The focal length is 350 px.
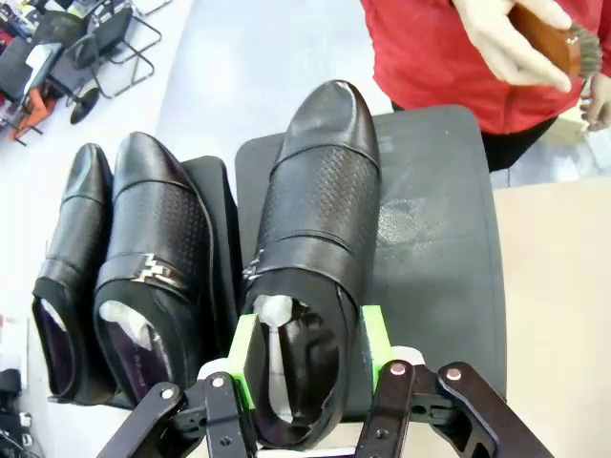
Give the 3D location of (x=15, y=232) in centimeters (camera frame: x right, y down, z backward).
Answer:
(-243.5, -1.8, -215.8)

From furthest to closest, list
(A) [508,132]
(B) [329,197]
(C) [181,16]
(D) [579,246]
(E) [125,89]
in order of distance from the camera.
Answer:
1. (C) [181,16]
2. (E) [125,89]
3. (A) [508,132]
4. (D) [579,246]
5. (B) [329,197]

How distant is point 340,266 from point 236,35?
2295 millimetres

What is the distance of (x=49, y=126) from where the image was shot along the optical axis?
248.5cm

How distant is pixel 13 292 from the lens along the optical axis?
194.8cm

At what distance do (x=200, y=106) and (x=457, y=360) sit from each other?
6.406 feet

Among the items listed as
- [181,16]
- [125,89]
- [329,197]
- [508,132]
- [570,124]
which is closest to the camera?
[329,197]

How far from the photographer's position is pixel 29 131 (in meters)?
2.660

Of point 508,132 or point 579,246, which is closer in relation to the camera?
point 579,246

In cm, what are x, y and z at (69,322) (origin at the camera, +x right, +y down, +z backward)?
(-20.7, 7.6, -24.5)

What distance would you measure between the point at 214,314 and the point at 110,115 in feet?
8.139

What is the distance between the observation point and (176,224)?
265 millimetres

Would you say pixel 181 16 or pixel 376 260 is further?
pixel 181 16

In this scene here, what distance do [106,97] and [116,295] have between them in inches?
106.89

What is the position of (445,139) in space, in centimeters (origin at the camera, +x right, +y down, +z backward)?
(11.1, -7.6, -25.6)

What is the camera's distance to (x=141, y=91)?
2097 mm

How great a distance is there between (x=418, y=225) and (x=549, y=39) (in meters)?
0.201

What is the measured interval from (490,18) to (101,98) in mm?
2861

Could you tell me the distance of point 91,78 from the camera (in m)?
2.291

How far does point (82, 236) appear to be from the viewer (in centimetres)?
28.5

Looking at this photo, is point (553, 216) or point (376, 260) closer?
point (376, 260)

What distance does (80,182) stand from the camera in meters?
0.308

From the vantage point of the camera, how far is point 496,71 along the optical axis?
0.258 meters
